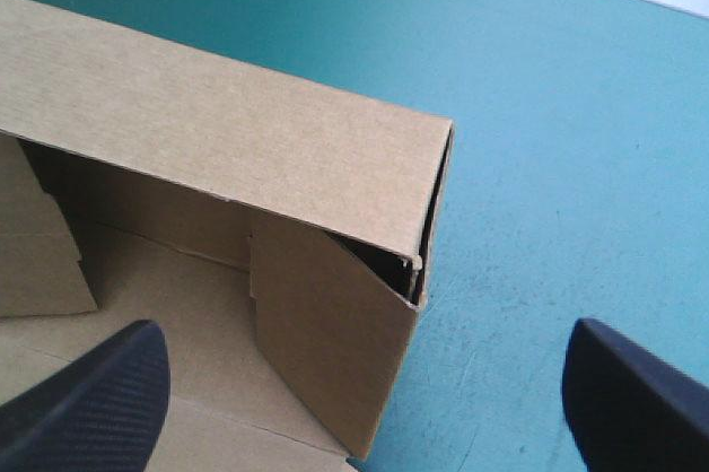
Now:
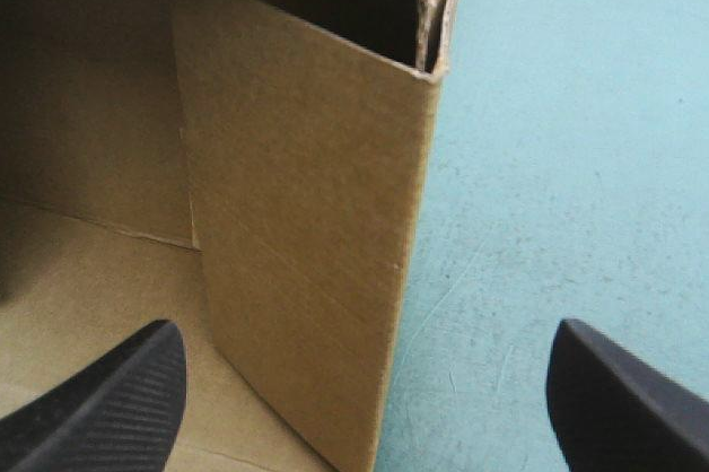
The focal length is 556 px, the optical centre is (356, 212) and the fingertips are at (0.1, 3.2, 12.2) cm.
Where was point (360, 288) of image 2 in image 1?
[368, 372]
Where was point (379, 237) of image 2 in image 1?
[383, 356]
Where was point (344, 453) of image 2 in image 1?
[351, 440]
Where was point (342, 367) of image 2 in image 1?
[353, 400]
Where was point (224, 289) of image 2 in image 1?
[272, 326]
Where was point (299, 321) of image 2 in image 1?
[327, 367]
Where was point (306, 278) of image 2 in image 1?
[334, 351]
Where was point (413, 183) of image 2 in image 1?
[403, 342]
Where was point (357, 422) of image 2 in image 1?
[359, 428]
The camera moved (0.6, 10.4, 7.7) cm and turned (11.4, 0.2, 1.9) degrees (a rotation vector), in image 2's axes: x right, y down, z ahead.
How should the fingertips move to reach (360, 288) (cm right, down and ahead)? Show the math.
In image 1: (368, 372)
Lens distortion: small
Corrected for the turn = (368, 372) rotated by (-11.4, -0.2, -1.9) degrees = (375, 500)
Disparity in y = 500 - 288 = 212 px
Pixels from centre = 500 - 212 = 288 px
Depth = (focal length · move down - pixels from centre · move ahead) / disparity = (556 · 10.4 - 288 · 7.7) / 212 = (5782.4 - 2217.6) / 212 = 3564.8 / 212 = 16.8 cm
Right of the camera = (x - centre x) · depth / focal length = (360 - 356) · 16.8 / 556 = 0.1 cm
Down from the camera = (y - centre y) · depth / focal length = (288 - 212) · 16.8 / 556 = 2.3 cm
From the fingertips = (right, down, depth) - fingertips = (0.1, 2.3, 16.8) - (0.1, 3.2, 12.2) = (0.0, -0.9, 4.6) cm
Would the fingertips close on that exact spot? no
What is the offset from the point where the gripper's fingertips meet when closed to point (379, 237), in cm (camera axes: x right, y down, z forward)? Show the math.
In image 1: (383, 356)
Lens distortion: small
Corrected for the turn = (383, 356) rotated by (-11.4, -0.2, -1.9) degrees = (390, 481)
Disparity in y = 481 - 237 = 244 px
Pixels from centre = 481 - 212 = 269 px
Depth = (focal length · move down - pixels from centre · move ahead) / disparity = (556 · 10.4 - 269 · 7.7) / 244 = (5782.4 - 2071.3) / 244 = 3711.1 / 244 = 15.2 cm
Right of the camera = (x - centre x) · depth / focal length = (379 - 356) · 15.2 / 556 = 0.6 cm
Down from the camera = (y - centre y) · depth / focal length = (237 - 212) · 15.2 / 556 = 0.7 cm
From the fingertips = (right, down, depth) - fingertips = (0.6, 0.7, 15.2) - (0.1, 3.2, 12.2) = (0.5, -2.5, 3.0) cm
Would the fingertips close on that exact spot? no
